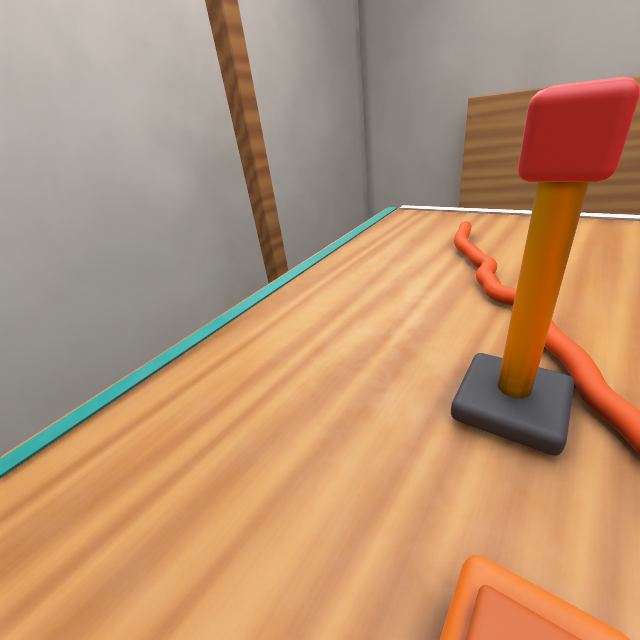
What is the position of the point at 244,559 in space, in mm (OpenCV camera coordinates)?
(-54, 172, 248)

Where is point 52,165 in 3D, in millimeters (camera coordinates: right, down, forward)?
(-558, -322, 720)

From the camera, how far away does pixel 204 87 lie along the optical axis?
954 mm

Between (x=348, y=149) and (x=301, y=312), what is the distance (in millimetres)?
1308

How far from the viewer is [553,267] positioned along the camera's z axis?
0.241 metres

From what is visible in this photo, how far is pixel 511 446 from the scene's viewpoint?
0.297m

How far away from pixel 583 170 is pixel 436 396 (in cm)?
23.0

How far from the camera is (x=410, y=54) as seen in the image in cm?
139.8

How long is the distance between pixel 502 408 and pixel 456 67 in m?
1.520

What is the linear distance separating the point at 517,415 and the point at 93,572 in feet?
1.155

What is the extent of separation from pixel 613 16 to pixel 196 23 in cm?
123.7

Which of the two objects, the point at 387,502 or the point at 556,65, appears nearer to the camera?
the point at 387,502

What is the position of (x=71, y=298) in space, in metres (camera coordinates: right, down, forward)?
(-0.577, -0.050, 0.802)

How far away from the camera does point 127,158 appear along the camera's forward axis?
834 mm

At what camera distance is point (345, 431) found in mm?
333

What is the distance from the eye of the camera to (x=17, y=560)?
267 mm

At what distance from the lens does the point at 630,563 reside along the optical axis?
0.716 feet

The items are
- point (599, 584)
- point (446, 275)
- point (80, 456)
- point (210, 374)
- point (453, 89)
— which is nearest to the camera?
point (599, 584)

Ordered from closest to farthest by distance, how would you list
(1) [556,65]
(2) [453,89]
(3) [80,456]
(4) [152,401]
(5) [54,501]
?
(5) [54,501] → (3) [80,456] → (4) [152,401] → (1) [556,65] → (2) [453,89]

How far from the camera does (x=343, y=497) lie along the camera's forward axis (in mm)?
278

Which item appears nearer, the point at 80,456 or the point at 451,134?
the point at 80,456

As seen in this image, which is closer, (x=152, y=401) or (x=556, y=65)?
(x=152, y=401)

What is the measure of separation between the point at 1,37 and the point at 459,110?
141.9cm
